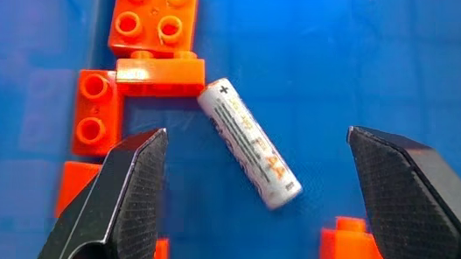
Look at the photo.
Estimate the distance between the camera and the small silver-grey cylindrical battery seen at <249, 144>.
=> It's 12.3 centimeters away.
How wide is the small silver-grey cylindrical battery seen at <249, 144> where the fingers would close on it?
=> It measures about 1.4 centimeters.
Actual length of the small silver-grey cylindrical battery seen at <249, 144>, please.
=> It comes to about 5.1 centimeters.
